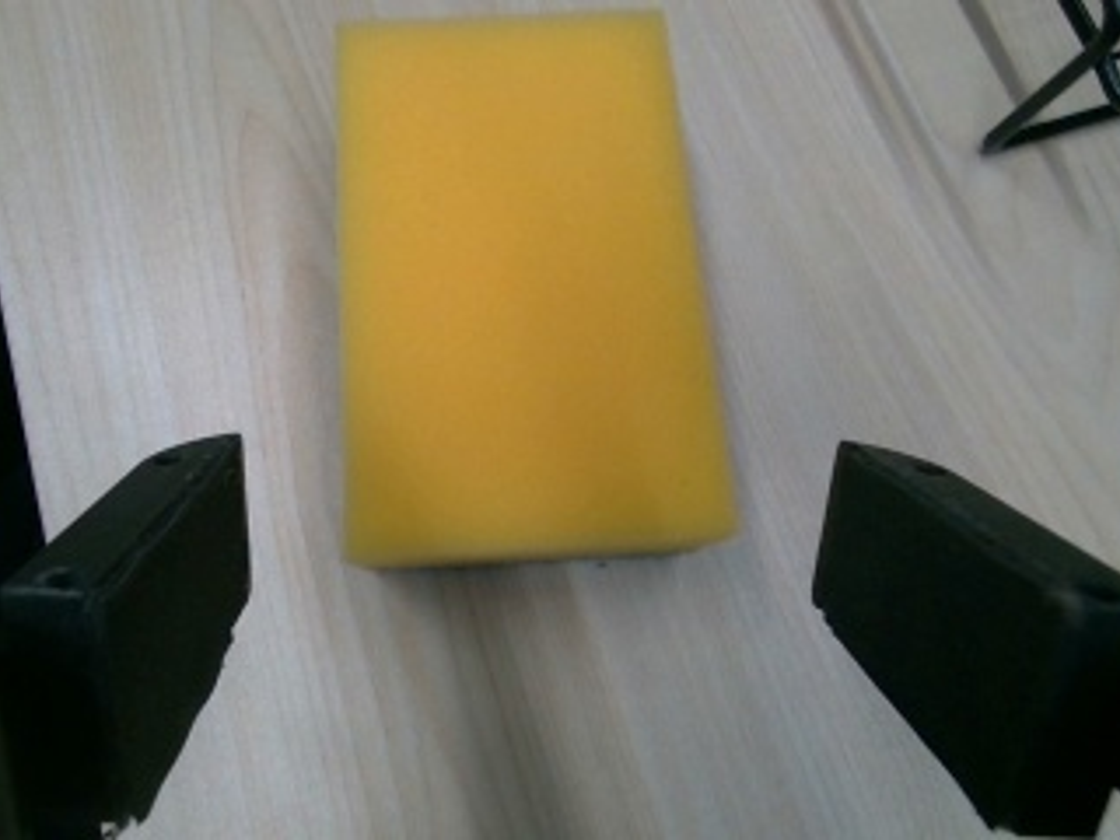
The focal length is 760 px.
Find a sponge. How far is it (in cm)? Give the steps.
Position in the image: (537, 435)
Endpoints: (345, 295), (702, 282)
Size in pixels = √((702 - 345)² + (295 - 282)²) = 357 px
Physical size ≈ 6.7 cm
Distance = focal length · physical size / size in pixels = 760 · 6.7 / 357 = 14.3 cm
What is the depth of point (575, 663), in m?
0.160
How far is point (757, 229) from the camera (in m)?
0.184
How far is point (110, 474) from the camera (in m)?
0.168
